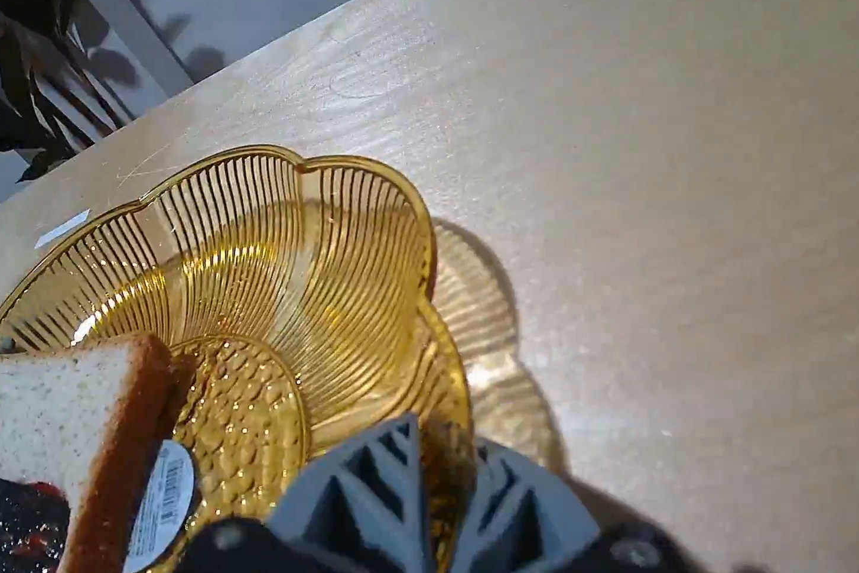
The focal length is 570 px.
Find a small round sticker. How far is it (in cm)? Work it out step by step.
Position in the image: (169, 488)
Edges: (144, 568), (184, 447)
Span in the image = sqrt((184 - 144)^2 + (568 - 447)^2) = 127 px
Real span: about 3.2 cm
Depth = focal length * real span / span in the image = 570 * 3.2 / 127 = 14.4 cm
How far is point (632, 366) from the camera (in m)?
0.126
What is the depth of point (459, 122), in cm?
21.3
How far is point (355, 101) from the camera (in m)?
0.257
